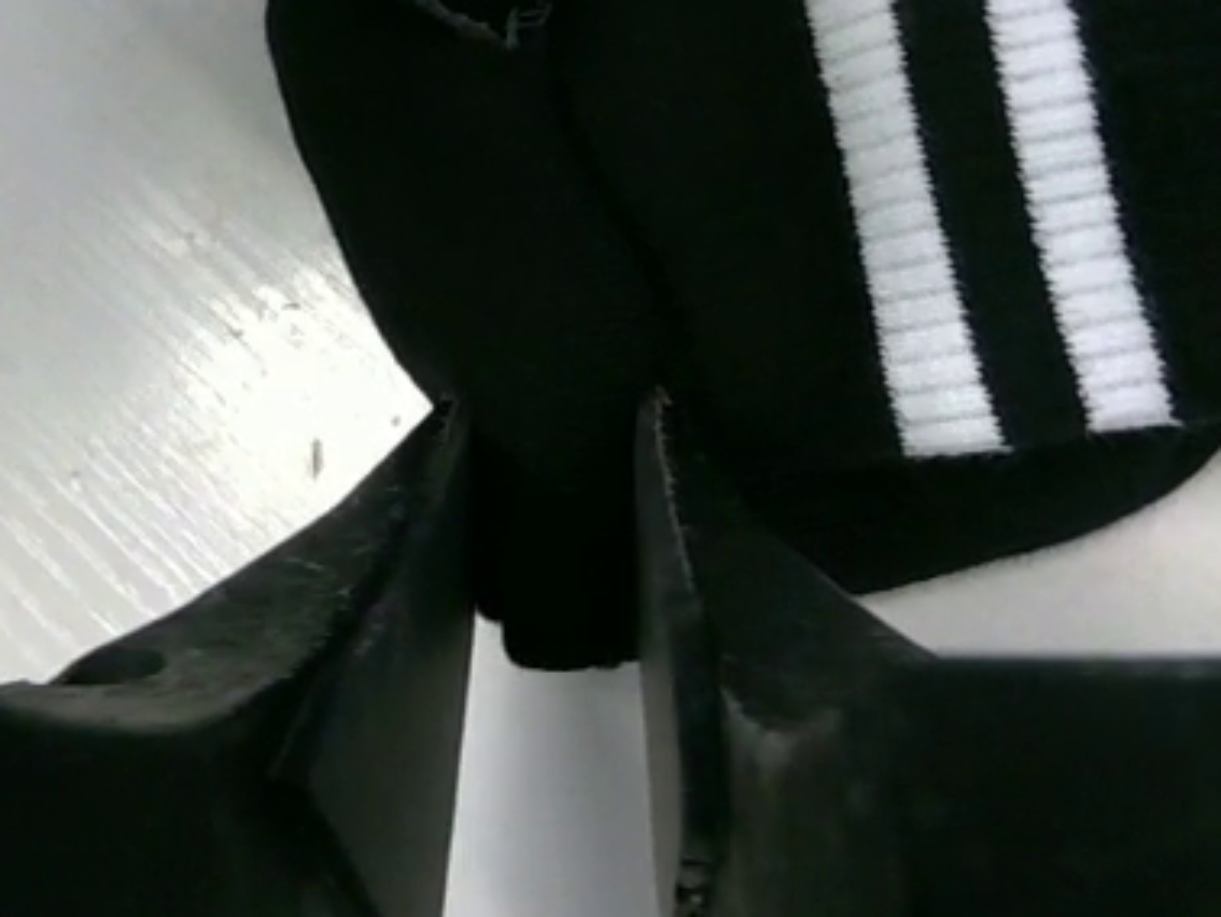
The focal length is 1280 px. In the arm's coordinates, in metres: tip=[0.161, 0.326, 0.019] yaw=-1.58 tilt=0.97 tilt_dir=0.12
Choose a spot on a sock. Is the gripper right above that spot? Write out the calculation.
Sock: at (996, 114)
Where the gripper would land: (561, 434)
Gap right in the image ≈ 0.050 m
Gap up in the image ≈ 0.036 m
Image right, in the arm's axes = (cos(yaw), sin(yaw)) = (cos(-1.58), sin(-1.58)) = (-0.009, -1.000)
Image up, in the arm's axes = (-sin(yaw), cos(yaw)) = (1.000, -0.009)
Move = gap right · image right + gap up · image up = 0.050 · (-0.009, -1.000) + 0.036 · (1.000, -0.009) = (0.036, -0.050) m
Goal = tip + move = (0.161, 0.326) + (0.036, -0.050) = (0.197, 0.276) m
Length of the move = √(0.036² + (-0.050)²) = 0.062 m
Lined up (within 0.02 m)? 0.062 ≥ 0.02, so no
